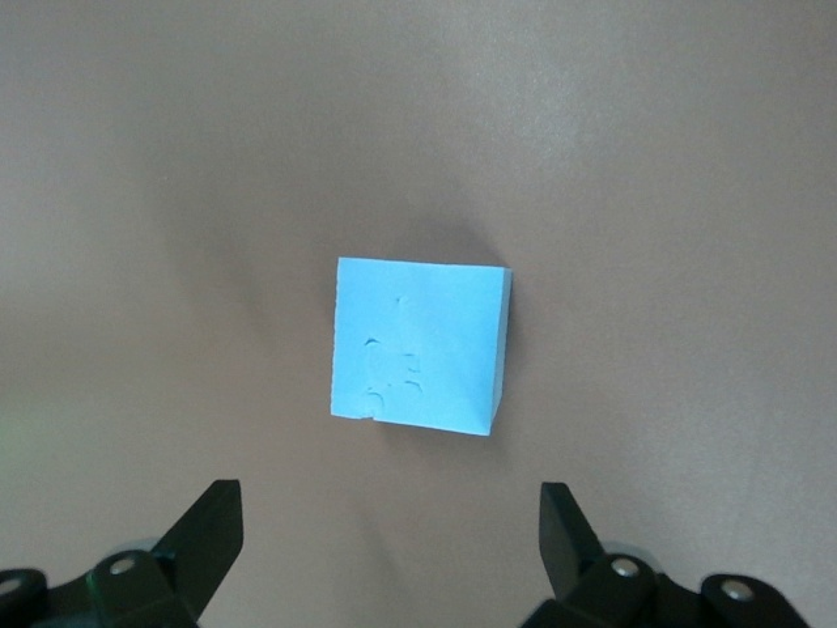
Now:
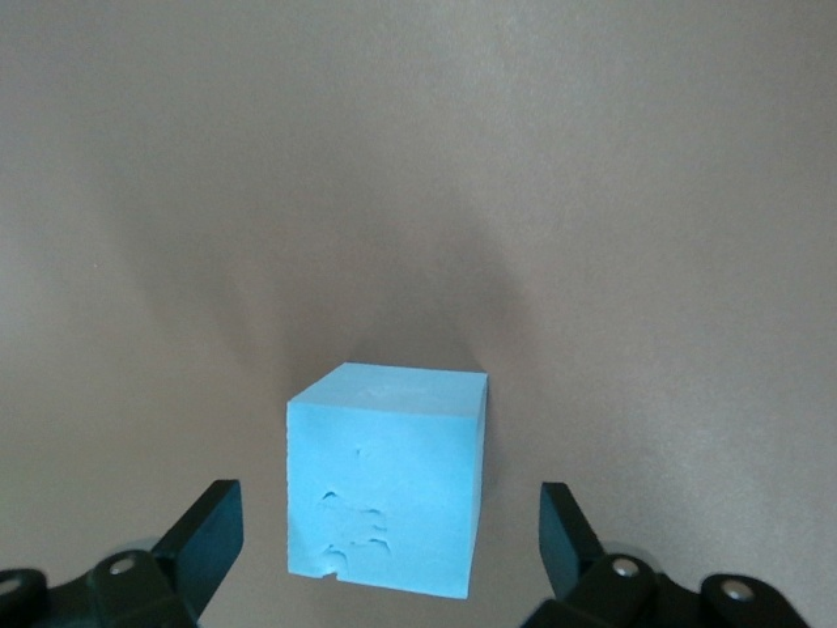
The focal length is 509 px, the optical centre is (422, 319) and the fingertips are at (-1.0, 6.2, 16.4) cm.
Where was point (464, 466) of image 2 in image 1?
[492, 316]
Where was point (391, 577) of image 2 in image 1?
[422, 416]
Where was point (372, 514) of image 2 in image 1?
[407, 358]
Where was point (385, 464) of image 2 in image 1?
[422, 311]
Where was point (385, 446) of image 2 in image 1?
[422, 295]
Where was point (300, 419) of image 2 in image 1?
[348, 273]
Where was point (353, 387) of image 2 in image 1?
[393, 260]
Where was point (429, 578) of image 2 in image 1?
[456, 417]
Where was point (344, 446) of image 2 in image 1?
[386, 295]
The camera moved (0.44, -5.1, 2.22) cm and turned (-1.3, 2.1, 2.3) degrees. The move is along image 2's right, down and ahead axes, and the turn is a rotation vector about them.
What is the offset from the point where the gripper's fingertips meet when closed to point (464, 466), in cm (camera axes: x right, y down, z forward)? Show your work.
Same point in image 1: (492, 316)
Lens distortion: small
Without the rotation = (492, 316) rotated by (1.3, -2.1, -2.3) degrees = (473, 302)
Disparity in y = 302 - 466 = -164 px
Pixels from centre = 302 - 319 = -17 px
Depth = (focal length × move down - pixels from centre × move ahead) / disparity = (509 × (-5.1) - (-17) × 2.22) / (-164) = (-2595.9 - (-37.74)) / (-164) = -2558.16 / (-164) = 15.6 cm
Right of the camera = (x - centre x) × depth / focal length = (464 - 422) × 15.6 / 509 = 1.3 cm
Down from the camera = (y - centre y) × depth / focal length = (466 - 319) × 15.6 / 509 = 4.5 cm
From the fingertips = (right, down, depth) - fingertips = (1.3, 4.5, 15.6) - (-1.0, 6.2, 16.4) = (2.3, -1.7, -0.8) cm
If I closed now, would that point be between the fingertips? maybe
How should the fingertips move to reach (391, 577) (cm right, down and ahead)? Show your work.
Same point in image 1: (422, 416)
Lens distortion: small
Without the rotation = (422, 416) rotated by (1.3, -2.1, -2.3) degrees = (407, 404)
Disparity in y = 404 - 577 = -173 px
Pixels from centre = 404 - 319 = 85 px
Depth = (focal length × move down - pixels from centre × move ahead) / disparity = (509 × (-5.1) - 85 × 2.22) / (-173) = (-2595.9 - 188.7) / (-173) = -2784.6 / (-173) = 16.1 cm
Right of the camera = (x - centre x) × depth / focal length = (391 - 422) × 16.1 / 509 = -1.0 cm
Down from the camera = (y - centre y) × depth / focal length = (577 - 319) × 16.1 / 509 = 8.2 cm
From the fingertips = (right, down, depth) - fingertips = (-1.0, 8.2, 16.1) - (-1.0, 6.2, 16.4) = (0.0, 2.0, -0.3) cm
If I closed now, would that point be between the fingertips? no
